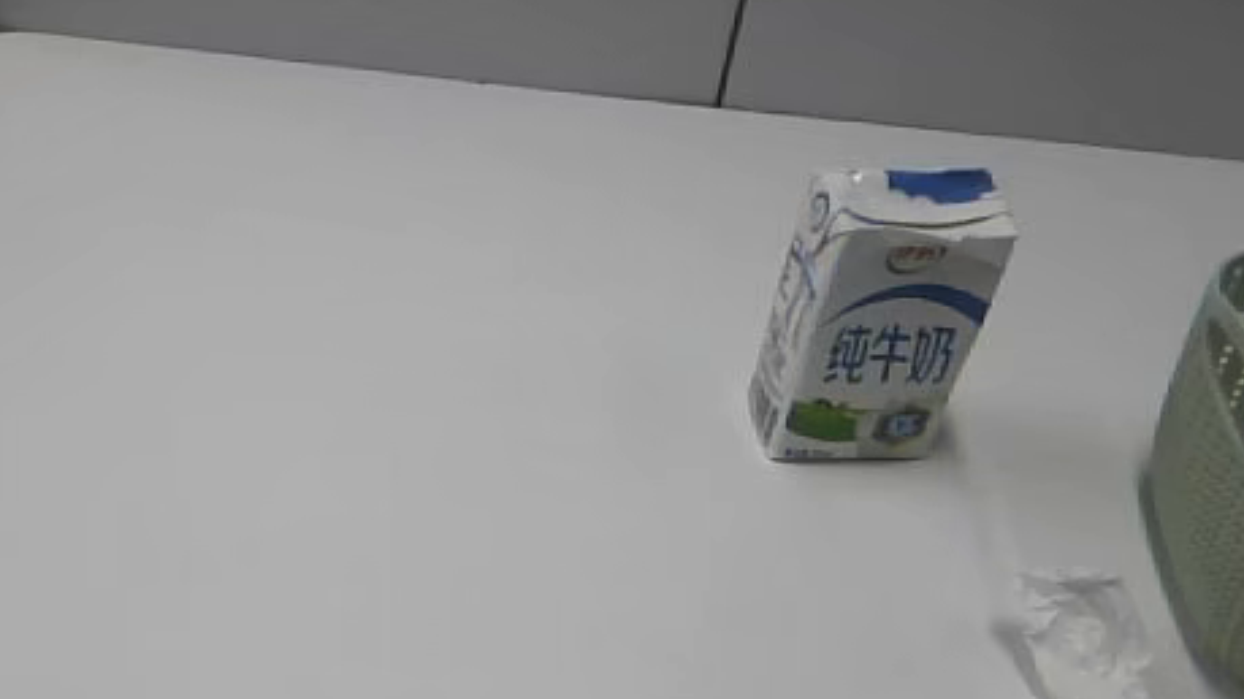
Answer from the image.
The width of the carton is 72 mm.
From one end to the other, the carton is roughly 112 mm.
